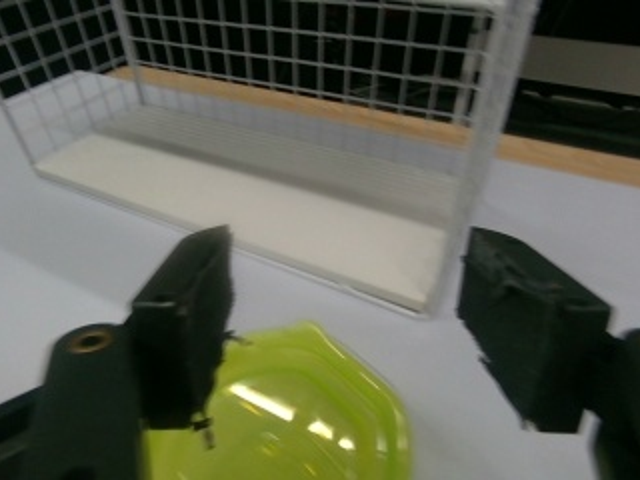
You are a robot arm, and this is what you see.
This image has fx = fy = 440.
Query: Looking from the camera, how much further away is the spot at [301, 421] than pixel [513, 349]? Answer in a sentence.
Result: The depth of the spot at [301, 421] exceeds that of pixel [513, 349] by 5.9in.
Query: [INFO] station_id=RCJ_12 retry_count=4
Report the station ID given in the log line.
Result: RCJ_12
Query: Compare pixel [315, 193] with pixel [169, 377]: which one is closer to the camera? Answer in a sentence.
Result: Weighing pixel [315, 193] against pixel [169, 377] for camera distance, the nearer is pixel [169, 377].
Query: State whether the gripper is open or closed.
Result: The gripper is open, with a wide gap between its fingers.
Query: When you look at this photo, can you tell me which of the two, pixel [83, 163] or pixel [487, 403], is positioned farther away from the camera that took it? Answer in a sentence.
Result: Given pixel [83, 163] and pixel [487, 403], the farther one from the lens is pixel [83, 163].
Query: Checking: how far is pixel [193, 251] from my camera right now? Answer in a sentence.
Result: From the lens, pixel [193, 251] is about 3.4in away.
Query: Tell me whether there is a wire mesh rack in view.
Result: Yes, a rack with wire mesh sides stands on the table.
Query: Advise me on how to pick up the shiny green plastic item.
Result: Grip it gently by its rim, since thin plastic could bend or slip.
